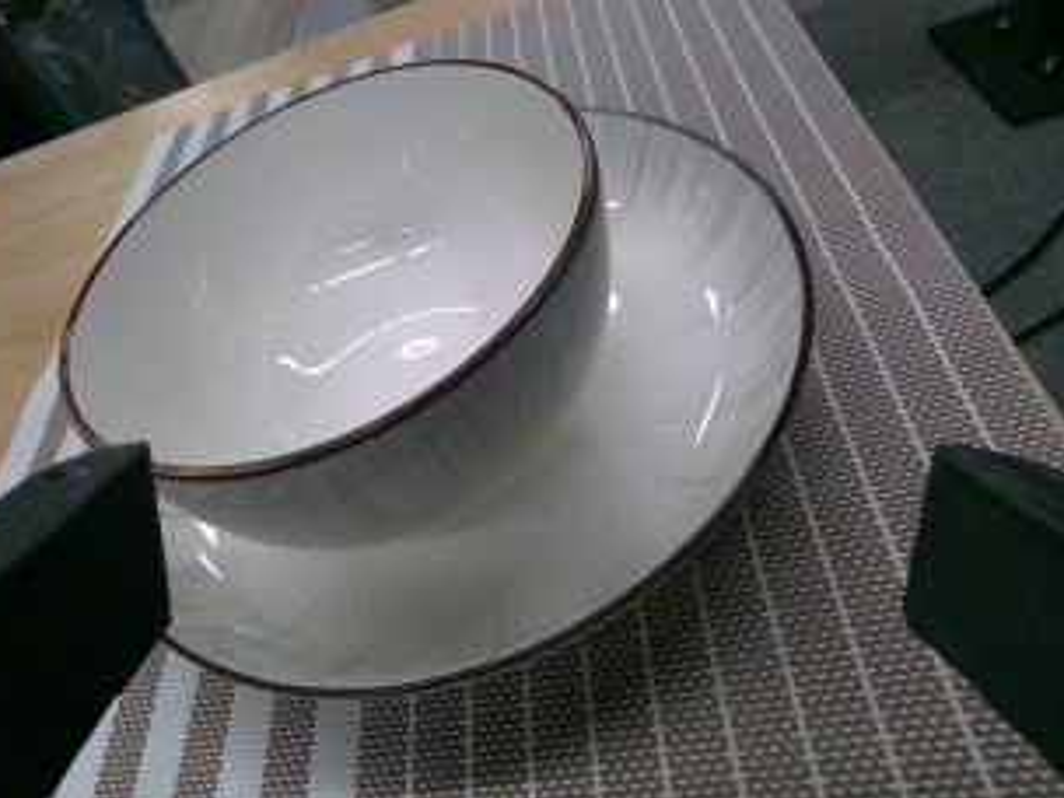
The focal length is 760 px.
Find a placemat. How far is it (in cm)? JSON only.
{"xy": [754, 712], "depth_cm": 14.2}
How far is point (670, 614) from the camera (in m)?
0.159
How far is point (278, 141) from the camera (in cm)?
19.4
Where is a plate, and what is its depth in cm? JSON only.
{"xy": [397, 617], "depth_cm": 17.0}
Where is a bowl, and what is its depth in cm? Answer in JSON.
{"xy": [341, 309], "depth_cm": 20.0}
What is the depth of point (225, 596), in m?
0.179
